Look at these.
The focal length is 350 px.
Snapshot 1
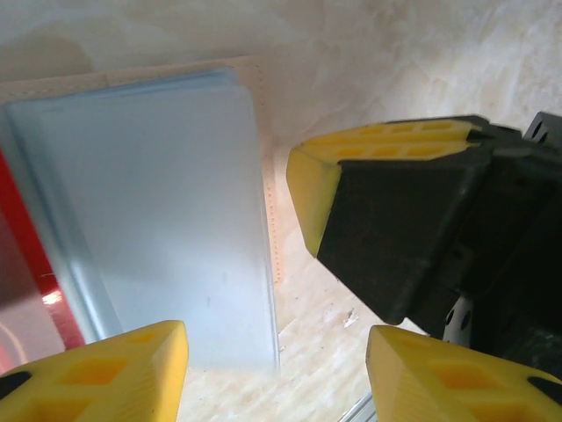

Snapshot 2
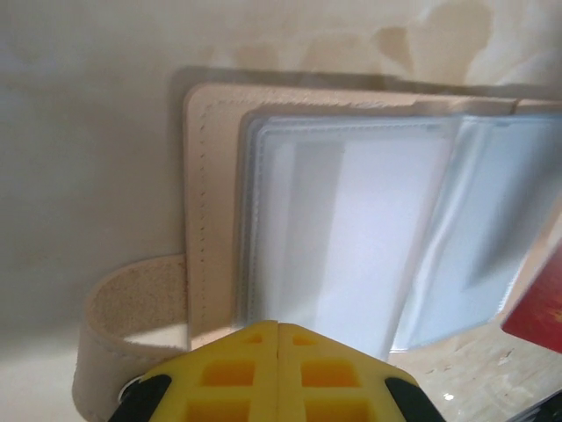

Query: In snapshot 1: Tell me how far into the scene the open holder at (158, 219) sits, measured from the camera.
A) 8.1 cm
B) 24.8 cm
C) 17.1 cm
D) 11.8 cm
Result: D
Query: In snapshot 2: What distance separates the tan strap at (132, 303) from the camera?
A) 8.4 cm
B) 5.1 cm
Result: A
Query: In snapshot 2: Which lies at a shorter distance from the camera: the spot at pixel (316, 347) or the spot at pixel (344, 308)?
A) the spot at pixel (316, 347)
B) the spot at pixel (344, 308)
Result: A
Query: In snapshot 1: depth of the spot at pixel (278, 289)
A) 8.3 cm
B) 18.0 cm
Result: B
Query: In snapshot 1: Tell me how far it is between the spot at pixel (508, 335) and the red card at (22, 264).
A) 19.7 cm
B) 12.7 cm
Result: B
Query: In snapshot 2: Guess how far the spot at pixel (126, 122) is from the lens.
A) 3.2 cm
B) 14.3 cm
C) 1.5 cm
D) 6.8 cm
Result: D
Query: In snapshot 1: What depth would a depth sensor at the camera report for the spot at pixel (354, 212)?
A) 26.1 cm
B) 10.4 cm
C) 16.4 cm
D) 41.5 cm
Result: B
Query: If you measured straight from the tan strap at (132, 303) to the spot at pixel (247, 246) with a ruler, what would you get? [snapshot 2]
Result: 3.1 cm
